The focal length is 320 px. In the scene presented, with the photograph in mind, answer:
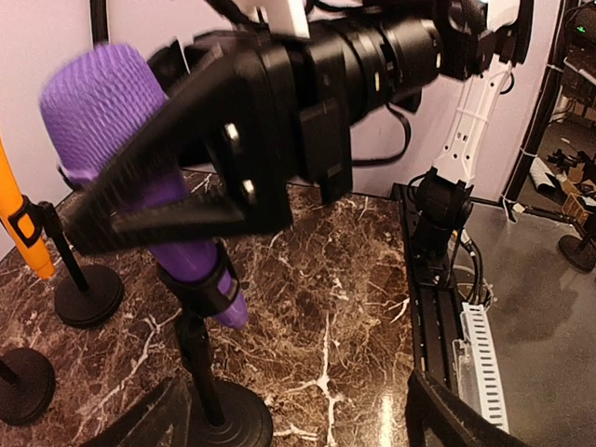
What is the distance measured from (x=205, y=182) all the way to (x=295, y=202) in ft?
0.65

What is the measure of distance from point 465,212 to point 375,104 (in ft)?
1.18

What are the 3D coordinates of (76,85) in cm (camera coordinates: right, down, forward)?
(-6.3, -4.1, 7.4)

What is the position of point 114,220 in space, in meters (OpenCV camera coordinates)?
(-0.060, -0.002, 0.098)

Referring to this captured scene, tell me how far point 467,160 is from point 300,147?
1.262ft

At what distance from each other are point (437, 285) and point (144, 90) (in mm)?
473

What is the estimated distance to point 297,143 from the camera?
0.10m

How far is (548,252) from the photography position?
1.755 ft

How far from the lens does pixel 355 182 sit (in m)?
0.73

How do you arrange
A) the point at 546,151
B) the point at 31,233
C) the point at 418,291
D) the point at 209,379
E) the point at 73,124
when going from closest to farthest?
1. the point at 73,124
2. the point at 209,379
3. the point at 31,233
4. the point at 418,291
5. the point at 546,151

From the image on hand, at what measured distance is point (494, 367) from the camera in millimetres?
340

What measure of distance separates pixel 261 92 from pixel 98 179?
0.06 m

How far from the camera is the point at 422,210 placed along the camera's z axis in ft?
1.52

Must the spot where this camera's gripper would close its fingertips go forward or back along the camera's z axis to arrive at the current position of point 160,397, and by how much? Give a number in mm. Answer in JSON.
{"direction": "back", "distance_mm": 17}

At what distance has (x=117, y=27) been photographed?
584 mm

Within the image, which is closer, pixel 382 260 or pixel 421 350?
pixel 421 350

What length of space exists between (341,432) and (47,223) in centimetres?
40.3

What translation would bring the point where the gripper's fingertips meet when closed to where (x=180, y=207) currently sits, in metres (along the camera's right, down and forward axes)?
(-0.041, -0.060, 0.016)

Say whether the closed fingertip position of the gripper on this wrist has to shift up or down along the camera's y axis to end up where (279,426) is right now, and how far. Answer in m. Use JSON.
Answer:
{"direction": "down", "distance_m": 0.159}

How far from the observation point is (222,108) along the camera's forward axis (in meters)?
0.09

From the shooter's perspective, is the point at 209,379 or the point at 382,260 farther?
the point at 382,260

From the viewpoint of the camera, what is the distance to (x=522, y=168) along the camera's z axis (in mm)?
593

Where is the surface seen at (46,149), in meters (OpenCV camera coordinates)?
(-0.524, -0.161, 0.535)

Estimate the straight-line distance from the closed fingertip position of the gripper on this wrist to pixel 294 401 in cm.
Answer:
26.3

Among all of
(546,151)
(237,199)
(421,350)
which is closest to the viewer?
(237,199)

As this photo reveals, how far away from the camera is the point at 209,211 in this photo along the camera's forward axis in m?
0.11

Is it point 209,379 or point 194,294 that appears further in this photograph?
point 209,379
